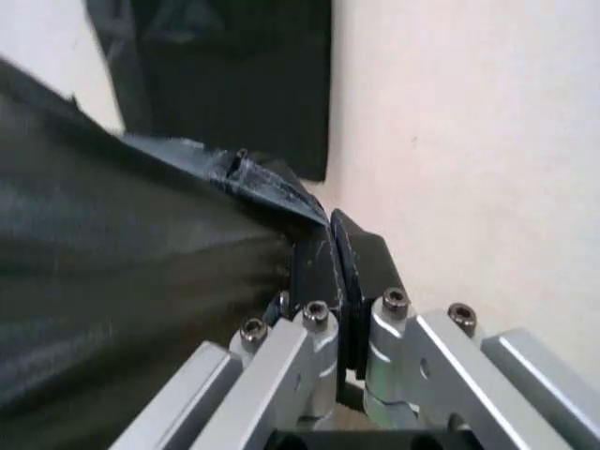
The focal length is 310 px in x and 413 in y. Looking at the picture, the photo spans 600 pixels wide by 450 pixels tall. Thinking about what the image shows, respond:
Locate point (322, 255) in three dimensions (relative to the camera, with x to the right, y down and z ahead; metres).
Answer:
(0.010, 0.008, 0.111)

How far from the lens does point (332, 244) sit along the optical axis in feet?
0.388

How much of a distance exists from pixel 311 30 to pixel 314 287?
0.784 ft

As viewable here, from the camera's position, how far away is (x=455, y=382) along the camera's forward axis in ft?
0.210

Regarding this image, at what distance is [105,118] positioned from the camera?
486 mm

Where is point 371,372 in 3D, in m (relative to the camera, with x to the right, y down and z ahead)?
(0.023, 0.033, 0.092)

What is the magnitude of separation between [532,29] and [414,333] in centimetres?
26.1

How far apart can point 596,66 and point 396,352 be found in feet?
0.910

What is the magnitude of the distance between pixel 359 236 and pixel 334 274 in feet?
0.063

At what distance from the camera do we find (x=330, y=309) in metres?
0.090

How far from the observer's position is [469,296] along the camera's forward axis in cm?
37.2

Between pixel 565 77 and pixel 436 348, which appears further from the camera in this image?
pixel 565 77

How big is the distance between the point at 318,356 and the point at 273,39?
10.62 inches

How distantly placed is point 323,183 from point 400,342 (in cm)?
27.8

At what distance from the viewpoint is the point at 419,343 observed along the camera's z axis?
76 mm

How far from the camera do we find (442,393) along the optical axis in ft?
0.226

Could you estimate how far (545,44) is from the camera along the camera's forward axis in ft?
0.776

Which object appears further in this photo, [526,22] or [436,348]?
[526,22]

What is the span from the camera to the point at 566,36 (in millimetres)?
229

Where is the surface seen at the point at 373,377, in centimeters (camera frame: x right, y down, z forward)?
(2.3, 3.4, 9.2)
